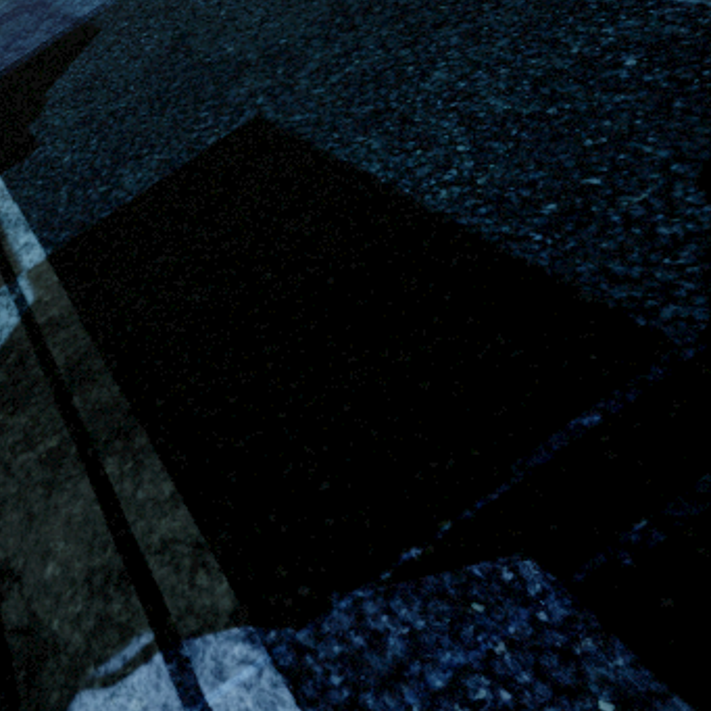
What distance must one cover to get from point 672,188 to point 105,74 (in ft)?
13.6

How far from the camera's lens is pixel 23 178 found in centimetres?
416

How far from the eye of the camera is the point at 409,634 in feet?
5.18

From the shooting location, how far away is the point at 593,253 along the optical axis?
7.52 feet

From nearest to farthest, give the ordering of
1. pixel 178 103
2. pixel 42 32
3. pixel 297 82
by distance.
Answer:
pixel 297 82 → pixel 178 103 → pixel 42 32

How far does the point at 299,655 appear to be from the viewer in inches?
63.0

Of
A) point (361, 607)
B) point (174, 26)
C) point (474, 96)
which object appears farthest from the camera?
point (174, 26)

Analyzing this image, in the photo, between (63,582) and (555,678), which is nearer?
(555,678)

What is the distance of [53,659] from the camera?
69.3 inches

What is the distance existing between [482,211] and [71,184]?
8.31 feet

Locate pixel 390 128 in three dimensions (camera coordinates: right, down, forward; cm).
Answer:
(12, -100, 318)

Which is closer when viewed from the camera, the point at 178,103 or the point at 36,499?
the point at 36,499

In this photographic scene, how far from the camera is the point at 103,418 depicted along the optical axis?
7.86ft

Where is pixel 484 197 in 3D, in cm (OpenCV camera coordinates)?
(45, -56, 264)

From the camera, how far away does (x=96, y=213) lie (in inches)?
138

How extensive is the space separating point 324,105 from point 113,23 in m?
3.27

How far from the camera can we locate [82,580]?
191cm

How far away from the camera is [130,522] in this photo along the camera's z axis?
2.02 m

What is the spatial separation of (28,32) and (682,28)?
19.8ft

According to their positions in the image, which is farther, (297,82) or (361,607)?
(297,82)

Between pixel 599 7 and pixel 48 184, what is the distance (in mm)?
3018

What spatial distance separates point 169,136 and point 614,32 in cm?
224

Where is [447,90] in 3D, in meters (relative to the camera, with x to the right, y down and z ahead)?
(0.37, -1.16, 3.24)
